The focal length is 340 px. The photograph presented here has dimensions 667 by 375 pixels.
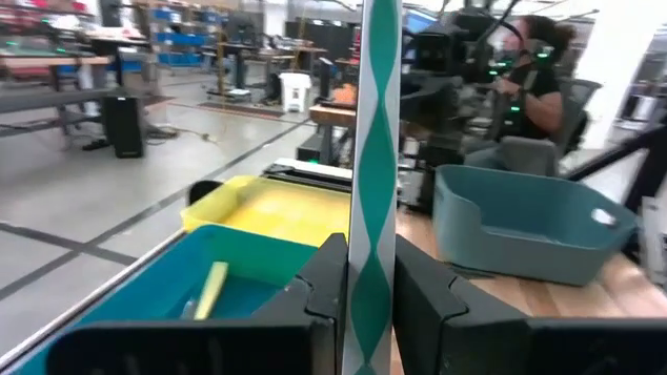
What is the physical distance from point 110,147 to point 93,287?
2295 mm

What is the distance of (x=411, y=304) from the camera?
0.08 metres

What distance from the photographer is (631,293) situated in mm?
516

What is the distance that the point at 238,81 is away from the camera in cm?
563.8

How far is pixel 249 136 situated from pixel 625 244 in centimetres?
400.6

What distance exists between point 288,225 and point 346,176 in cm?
25.6

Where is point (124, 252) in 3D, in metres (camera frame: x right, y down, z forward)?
(-1.167, 0.364, 1.895)

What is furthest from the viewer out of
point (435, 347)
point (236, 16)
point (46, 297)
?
point (236, 16)

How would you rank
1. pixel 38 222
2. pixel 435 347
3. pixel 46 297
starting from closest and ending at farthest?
pixel 435 347
pixel 46 297
pixel 38 222

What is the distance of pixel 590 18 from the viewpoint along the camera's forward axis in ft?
12.73

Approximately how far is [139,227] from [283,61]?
402.8 centimetres

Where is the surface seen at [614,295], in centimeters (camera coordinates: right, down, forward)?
(43.0, 16.6, 51.0)

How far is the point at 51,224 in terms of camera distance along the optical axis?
6.868ft

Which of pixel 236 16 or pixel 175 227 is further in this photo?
pixel 236 16

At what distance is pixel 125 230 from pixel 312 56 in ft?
13.43

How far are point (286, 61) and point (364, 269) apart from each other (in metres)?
5.78

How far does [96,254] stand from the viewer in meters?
1.86

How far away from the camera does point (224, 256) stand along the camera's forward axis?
46.9cm

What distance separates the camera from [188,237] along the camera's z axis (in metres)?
0.43

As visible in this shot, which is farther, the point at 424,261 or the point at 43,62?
the point at 43,62

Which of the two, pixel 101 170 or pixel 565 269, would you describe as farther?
pixel 101 170

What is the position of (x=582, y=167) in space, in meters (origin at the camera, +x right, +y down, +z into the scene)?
(0.465, -0.037, 0.627)

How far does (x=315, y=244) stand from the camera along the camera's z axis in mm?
571
